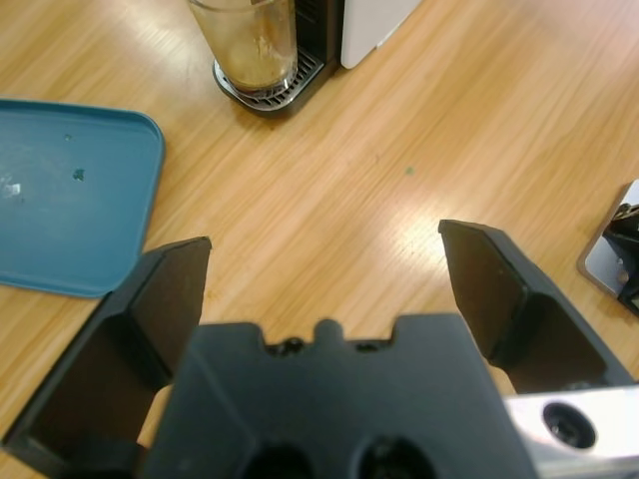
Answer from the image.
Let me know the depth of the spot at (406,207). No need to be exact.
About 27 cm.
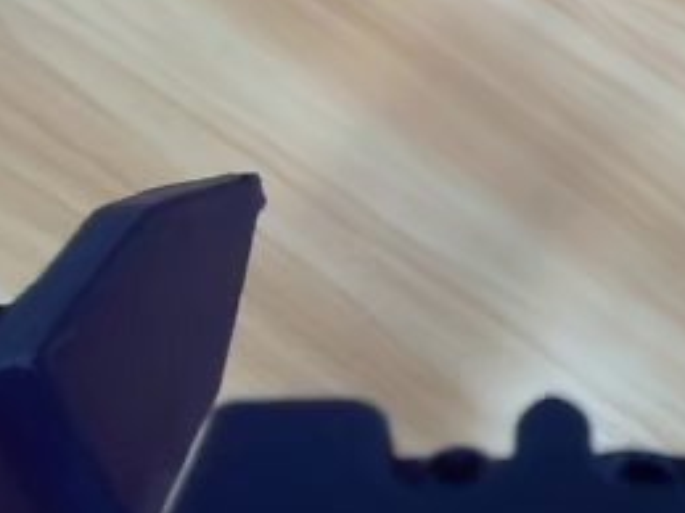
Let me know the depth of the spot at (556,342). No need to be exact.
About 36 cm.
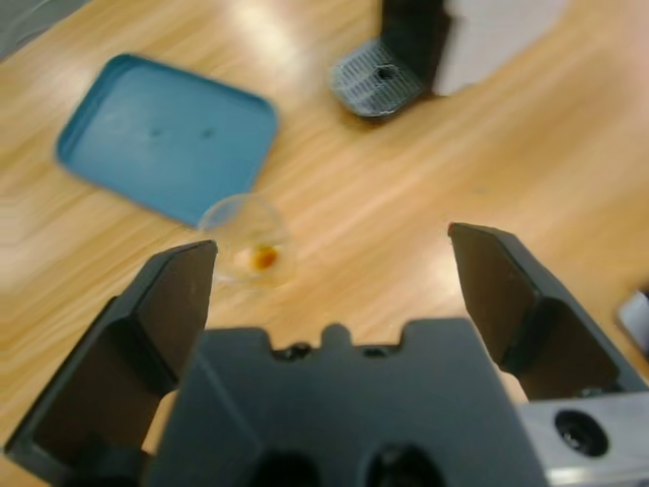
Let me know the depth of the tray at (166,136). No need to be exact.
About 35 cm.
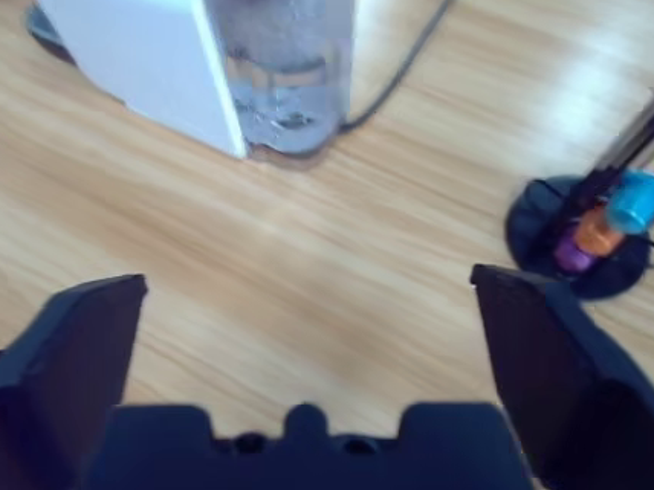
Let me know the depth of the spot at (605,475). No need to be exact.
About 8 cm.
